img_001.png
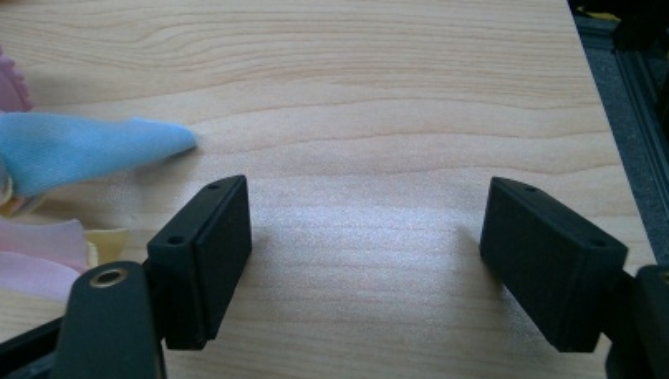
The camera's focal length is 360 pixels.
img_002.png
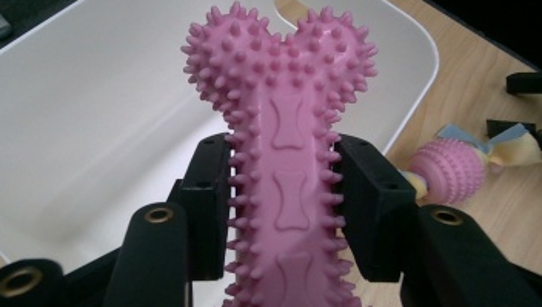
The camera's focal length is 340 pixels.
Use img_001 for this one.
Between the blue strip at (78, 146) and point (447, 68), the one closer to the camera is the blue strip at (78, 146).
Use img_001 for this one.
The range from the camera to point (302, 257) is 10.3 cm.
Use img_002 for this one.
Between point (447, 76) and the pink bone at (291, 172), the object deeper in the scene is point (447, 76).
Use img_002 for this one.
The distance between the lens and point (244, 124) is 9.0 cm.
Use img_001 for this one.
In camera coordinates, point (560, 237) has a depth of 6.2 cm.
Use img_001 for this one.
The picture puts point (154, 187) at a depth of 11.4 cm.
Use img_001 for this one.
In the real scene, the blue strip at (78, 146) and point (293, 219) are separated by 6.0 cm, point to point.
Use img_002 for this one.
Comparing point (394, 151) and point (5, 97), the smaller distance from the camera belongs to point (5, 97).
